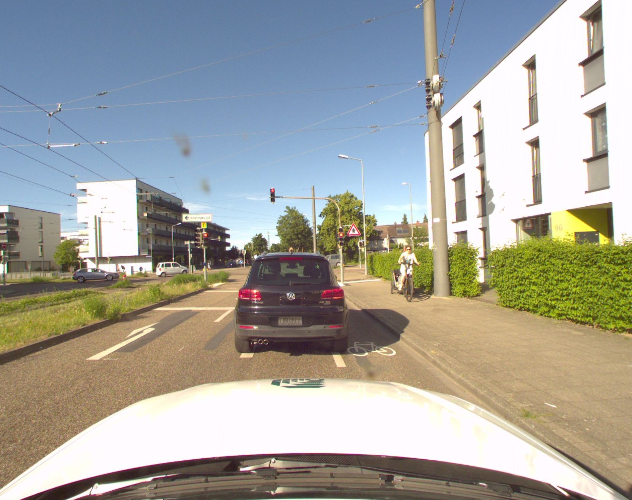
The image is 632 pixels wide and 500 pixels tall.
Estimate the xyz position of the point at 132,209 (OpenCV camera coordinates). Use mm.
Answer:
(-32269, -7046, 54660)

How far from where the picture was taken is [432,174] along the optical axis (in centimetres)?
1121

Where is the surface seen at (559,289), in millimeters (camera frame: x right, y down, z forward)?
(4812, 774, 6862)

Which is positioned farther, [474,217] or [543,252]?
[474,217]

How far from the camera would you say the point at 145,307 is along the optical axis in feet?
31.3

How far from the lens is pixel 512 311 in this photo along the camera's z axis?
25.8 ft

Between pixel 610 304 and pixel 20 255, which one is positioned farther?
pixel 20 255

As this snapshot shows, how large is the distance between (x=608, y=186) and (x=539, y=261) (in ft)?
14.5

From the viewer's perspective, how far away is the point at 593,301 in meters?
6.14

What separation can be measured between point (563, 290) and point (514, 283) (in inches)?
53.6

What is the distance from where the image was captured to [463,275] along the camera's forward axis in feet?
35.5

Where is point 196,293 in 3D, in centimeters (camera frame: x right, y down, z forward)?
(-551, 195, 1437)

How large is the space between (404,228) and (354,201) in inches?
1121

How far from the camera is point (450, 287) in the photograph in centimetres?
1103

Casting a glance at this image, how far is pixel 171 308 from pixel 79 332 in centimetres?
357

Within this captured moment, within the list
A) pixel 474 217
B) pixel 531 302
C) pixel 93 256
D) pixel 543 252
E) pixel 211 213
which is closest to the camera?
pixel 543 252

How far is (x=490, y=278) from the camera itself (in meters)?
8.85

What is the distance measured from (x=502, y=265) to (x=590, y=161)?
15.4 ft

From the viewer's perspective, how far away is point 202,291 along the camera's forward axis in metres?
15.3

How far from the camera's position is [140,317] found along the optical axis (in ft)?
27.3

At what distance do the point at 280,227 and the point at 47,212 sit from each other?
49099 mm

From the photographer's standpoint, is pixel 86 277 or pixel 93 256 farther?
pixel 93 256

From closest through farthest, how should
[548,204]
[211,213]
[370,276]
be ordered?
1. [548,204]
2. [211,213]
3. [370,276]
